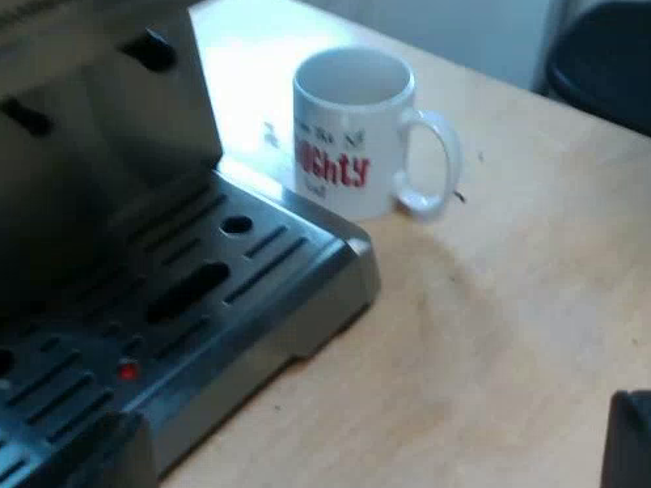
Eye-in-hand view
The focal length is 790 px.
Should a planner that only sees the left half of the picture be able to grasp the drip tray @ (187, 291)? yes
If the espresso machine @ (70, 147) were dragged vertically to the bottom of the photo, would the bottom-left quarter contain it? yes
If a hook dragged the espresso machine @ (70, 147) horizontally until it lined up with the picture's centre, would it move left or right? right
